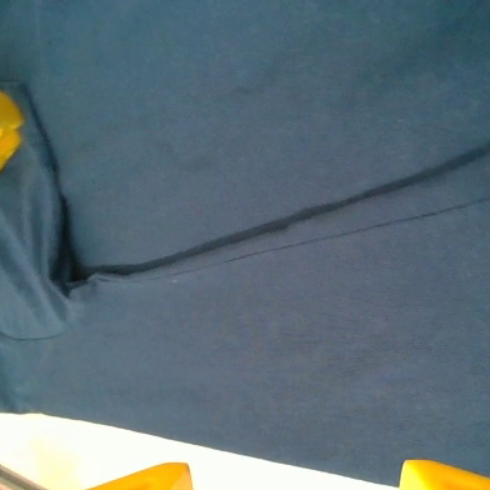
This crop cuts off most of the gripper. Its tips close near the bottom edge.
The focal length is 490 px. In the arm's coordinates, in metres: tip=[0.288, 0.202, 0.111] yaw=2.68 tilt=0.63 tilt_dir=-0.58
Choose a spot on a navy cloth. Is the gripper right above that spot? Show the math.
Navy cloth: at (351, 238)
Where the gripper would land: (466, 311)
Offset right in the image ~ -0.046 m
Offset up in the image ~ 0.020 m
Image right, in the arm's axes = (cos(yaw), sin(yaw)) = (cos(2.68), sin(2.68)) = (-0.895, 0.445)
Image up, in the arm's axes = (-sin(yaw), cos(yaw)) = (-0.445, -0.895)
Move = offset right * image right + offset up * image up = -0.046 * (-0.895, 0.445) + 0.020 * (-0.445, -0.895) = (0.032, -0.038) m
Goal = tip + move = (0.288, 0.202) + (0.032, -0.038) = (0.320, 0.164) m
Length of the move = sqrt(0.032**2 + (-0.038)**2) = 0.050 m
Lined up (within 0.02 m)? 0.050 >= 0.02, so no
